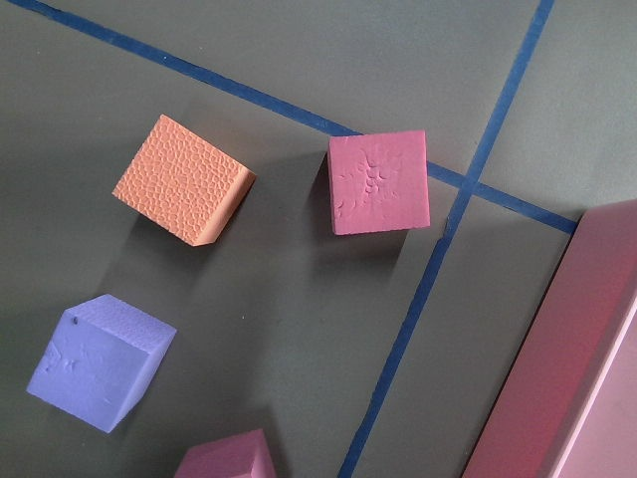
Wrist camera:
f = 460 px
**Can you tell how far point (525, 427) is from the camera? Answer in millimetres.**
about 301 millimetres

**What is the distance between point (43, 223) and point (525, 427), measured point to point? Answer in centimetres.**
about 37.1 centimetres

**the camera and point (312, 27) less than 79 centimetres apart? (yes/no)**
yes

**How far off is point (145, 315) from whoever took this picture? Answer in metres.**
about 0.346 metres

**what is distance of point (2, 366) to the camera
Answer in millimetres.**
about 350 millimetres

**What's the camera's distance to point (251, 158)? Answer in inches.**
about 13.6 inches

